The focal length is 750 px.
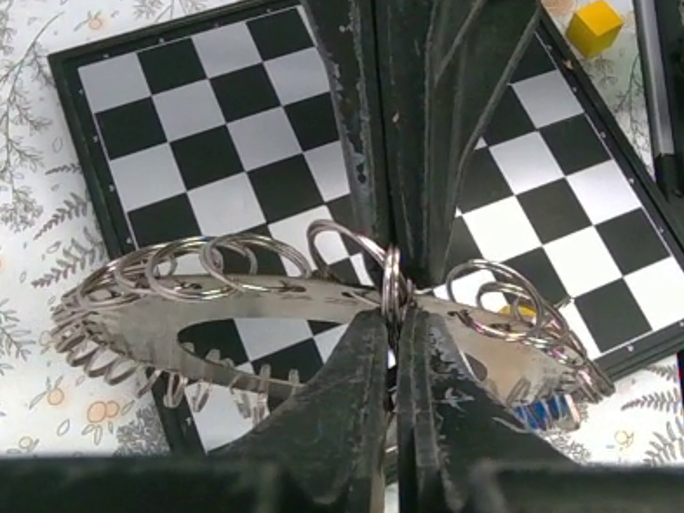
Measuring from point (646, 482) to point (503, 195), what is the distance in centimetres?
42.0

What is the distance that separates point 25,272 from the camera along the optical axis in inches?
17.47

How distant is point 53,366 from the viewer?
16.64 inches

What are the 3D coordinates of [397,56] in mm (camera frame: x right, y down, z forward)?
(10, -34, 125)

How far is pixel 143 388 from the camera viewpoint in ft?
1.366

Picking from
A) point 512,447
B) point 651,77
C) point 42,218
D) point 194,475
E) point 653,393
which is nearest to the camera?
point 194,475

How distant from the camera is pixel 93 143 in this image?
1.487ft

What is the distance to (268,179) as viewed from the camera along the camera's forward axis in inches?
17.49

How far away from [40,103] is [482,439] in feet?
1.537

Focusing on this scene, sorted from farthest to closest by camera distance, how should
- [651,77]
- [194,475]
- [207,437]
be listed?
[651,77]
[207,437]
[194,475]

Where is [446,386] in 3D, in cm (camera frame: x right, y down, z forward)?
(1.4, 1.7, 10.0)

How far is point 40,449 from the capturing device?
406 millimetres

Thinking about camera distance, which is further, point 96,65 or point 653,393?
point 96,65

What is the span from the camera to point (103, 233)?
1.411 ft

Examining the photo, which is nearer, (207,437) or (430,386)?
(430,386)

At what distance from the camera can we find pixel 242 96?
0.468m

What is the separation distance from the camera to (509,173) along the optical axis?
1.469ft

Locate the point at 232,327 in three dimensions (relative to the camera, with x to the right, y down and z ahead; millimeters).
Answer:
(-57, 38, 409)

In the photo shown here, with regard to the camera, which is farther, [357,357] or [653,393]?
[653,393]

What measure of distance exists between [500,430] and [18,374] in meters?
0.389

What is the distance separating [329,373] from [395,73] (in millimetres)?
52

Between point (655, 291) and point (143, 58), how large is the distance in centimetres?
34.3

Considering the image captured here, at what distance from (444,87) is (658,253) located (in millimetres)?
336
